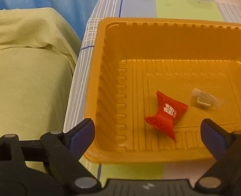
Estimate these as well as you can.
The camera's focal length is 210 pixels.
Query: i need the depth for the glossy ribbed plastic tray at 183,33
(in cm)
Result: Around 30.6 cm.
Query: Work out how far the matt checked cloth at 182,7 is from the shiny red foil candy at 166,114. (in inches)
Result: Around 11.4 in.
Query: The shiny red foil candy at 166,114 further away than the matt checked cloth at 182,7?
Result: No.
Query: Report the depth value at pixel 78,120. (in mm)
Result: Around 290 mm.
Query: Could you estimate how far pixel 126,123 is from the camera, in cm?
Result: Around 28.2 cm.
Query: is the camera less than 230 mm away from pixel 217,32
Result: No.
